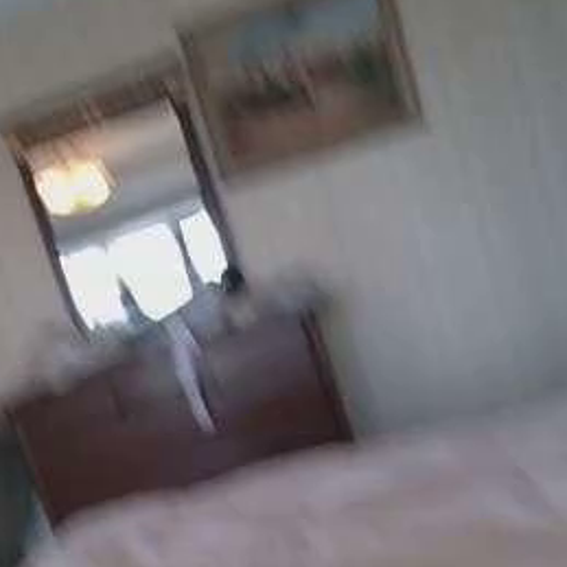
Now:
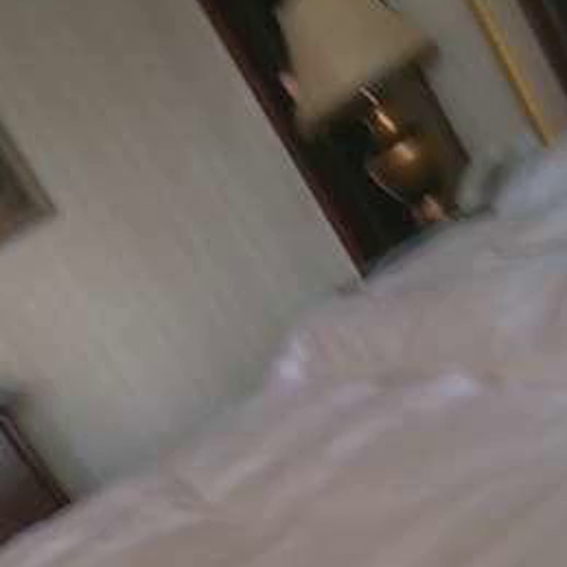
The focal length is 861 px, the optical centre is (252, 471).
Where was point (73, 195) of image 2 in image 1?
[446, 109]
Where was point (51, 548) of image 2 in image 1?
[350, 484]
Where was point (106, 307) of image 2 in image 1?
[441, 234]
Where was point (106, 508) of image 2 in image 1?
[417, 463]
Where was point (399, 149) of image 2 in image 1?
out of view
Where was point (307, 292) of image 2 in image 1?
out of view
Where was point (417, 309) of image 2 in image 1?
out of view
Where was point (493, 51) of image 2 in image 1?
out of view
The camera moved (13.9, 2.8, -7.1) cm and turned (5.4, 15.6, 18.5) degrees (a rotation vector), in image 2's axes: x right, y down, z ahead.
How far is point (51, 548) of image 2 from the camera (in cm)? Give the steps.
In image 1: (350, 484)
Lens distortion: small
Without the rotation = (350, 484) rotated by (-5.4, -15.6, -18.5) degrees = (130, 571)
Shift in x = 130 - 51 = 79 px
Pixels from centre = 130 - 252 = -122 px
Depth = (focal length · move right - pixels from centre · move ahead) / shift = (861 · 13.9 - (-122) · (-7.1)) / 79 = (11967.9 - 866.2) / 79 = 11101.7 / 79 = 140.5 cm
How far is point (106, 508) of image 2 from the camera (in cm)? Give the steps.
In image 1: (417, 463)
Lens distortion: small
Without the rotation = (417, 463) rotated by (-5.4, -15.6, -18.5) degrees = (186, 529)
Shift in x = 186 - 106 = 80 px
Pixels from centre = 186 - 252 = -66 px
Depth = (focal length · move right - pixels from centre · move ahead) / shift = (861 · 13.9 - (-66) · (-7.1)) / 80 = (11967.9 - 468.6) / 80 = 11499.3 / 80 = 143.7 cm
